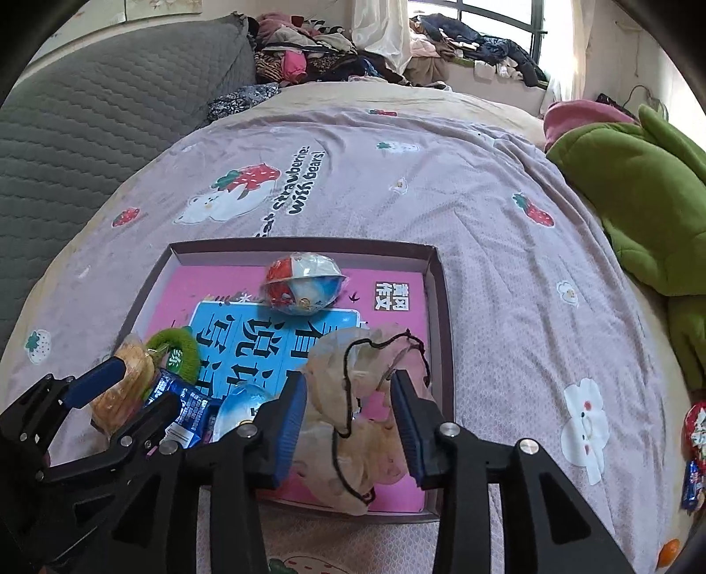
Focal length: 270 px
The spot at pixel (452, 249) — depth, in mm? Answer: 277 mm or so.
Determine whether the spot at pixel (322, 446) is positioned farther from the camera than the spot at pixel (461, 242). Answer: no
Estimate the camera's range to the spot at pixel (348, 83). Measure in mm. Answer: It's 979 mm away.
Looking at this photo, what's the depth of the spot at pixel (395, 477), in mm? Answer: About 121 mm.
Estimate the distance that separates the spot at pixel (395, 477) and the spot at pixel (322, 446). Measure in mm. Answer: roughly 46 mm
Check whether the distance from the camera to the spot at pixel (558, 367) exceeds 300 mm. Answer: no
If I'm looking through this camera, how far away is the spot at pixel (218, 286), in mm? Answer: Roughly 260 mm.
